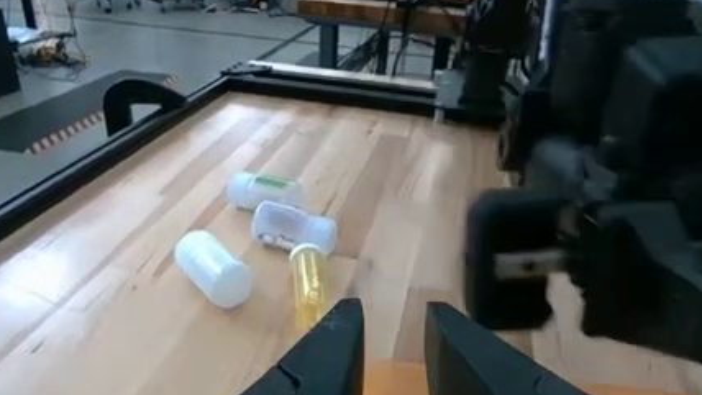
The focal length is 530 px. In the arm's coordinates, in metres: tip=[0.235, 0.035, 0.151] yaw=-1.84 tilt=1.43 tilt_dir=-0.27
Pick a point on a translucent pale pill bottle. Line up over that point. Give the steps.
Translucent pale pill bottle: pixel (287, 227)
Spot straight below the gripper: below the picture
Error right in the picture ≈ -0.058 m
Error up in the picture ≈ 0.310 m
Picture right, in the arm's axes = (cos(yaw), sin(yaw)) = (cos(-1.84), sin(-1.84)) = (-0.266, -0.964)
Picture up, in the arm's axes = (-sin(yaw), cos(yaw)) = (0.964, -0.266)
Move = error right * picture right + error up * picture up = -0.058 * (-0.266, -0.964) + 0.310 * (0.964, -0.266) = (0.314, -0.027) m
Target = tip + move = (0.235, 0.035) + (0.314, -0.027) = (0.549, 0.008) m
Distance to move = sqrt(0.314^2 + (-0.027)^2) = 0.315 m
Lined up before moving (within 0.02 m)? 0.315 >= 0.02, so no
